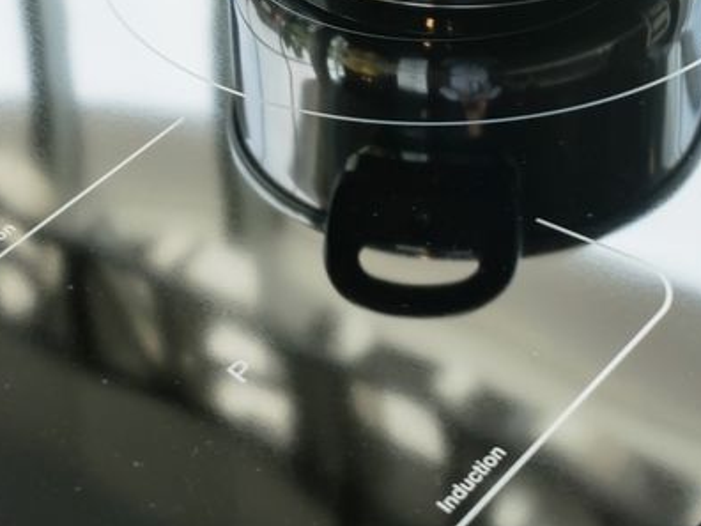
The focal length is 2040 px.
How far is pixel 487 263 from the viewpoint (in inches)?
27.5

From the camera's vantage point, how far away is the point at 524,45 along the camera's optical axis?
2.68ft

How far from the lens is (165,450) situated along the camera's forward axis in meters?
0.63

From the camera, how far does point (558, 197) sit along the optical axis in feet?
2.39

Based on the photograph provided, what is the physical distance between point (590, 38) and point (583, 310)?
0.18 meters

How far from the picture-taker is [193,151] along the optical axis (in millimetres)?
761

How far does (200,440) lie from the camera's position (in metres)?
0.63

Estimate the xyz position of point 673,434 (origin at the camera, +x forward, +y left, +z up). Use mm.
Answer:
(624, -98, -52)

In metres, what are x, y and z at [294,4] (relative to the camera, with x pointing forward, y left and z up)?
(0.85, 0.02, 0.11)

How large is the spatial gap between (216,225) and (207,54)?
0.12 m

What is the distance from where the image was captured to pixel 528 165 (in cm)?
75

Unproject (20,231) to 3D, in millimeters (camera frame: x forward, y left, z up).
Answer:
(720, 117, 11)

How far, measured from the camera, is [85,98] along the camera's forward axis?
31.2 inches

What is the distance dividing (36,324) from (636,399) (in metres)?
0.20

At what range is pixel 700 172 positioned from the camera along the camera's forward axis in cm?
74

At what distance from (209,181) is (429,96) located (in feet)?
0.33

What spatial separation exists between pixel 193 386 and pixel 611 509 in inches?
5.5

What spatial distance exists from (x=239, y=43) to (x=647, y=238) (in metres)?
0.20
